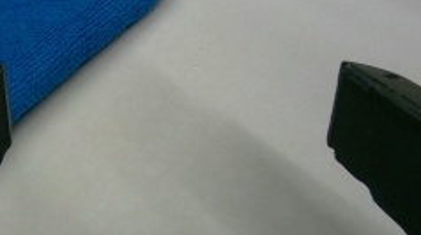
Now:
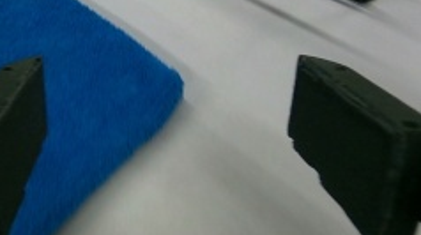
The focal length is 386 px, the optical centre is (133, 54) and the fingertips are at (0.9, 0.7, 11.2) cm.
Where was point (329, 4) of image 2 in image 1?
out of view
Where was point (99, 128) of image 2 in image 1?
[94, 3]
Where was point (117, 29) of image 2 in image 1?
out of view
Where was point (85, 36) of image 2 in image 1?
out of view
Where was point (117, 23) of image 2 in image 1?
out of view
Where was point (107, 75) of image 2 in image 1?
out of view
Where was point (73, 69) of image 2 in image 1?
out of view
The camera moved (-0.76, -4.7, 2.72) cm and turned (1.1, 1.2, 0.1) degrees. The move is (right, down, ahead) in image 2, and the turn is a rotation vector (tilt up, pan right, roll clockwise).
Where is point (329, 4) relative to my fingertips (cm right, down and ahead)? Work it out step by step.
In image 1: out of view, so can't triangulate
Estimated depth ≈ 17.8 cm
Right of the camera = (x - centre x) · depth / focal length = (329 - 133) · 17.8 / 386 = 9.0 cm
Down from the camera = (y - centre y) · depth / focal length = (4 - 54) · 17.8 / 386 = -2.3 cm
From the fingertips = (right, down, depth) - fingertips = (9.0, -2.3, 17.8) - (0.9, 0.7, 11.2) = (8.1, -3.0, 6.6) cm
Between the fingers? no
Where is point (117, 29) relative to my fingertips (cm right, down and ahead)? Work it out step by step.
In image 1: out of view, so can't triangulate
Estimated depth ≈ 18.0 cm
Right of the camera = (x - centre x) · depth / focal length = (117 - 133) · 18.0 / 386 = -0.7 cm
Down from the camera = (y - centre y) · depth / focal length = (29 - 54) · 18.0 / 386 = -1.2 cm
From the fingertips = (right, down, depth) - fingertips = (-0.7, -1.2, 18.0) - (0.9, 0.7, 11.2) = (-1.6, -1.9, 6.8) cm
Between the fingers? no
